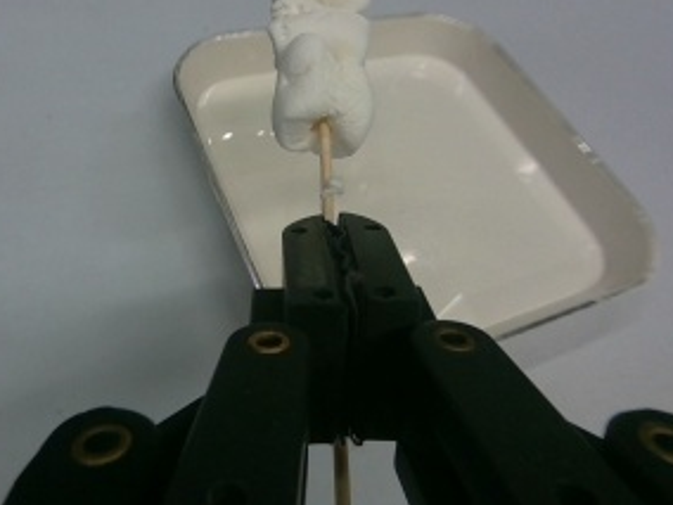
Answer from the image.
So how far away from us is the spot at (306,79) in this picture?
0.100 m
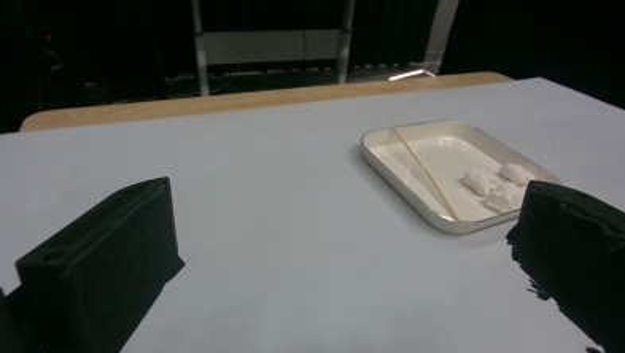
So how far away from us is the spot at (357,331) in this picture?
0.201 m
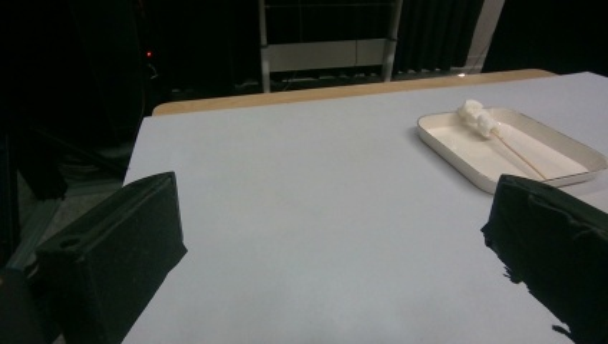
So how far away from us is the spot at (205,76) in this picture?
1.737 m
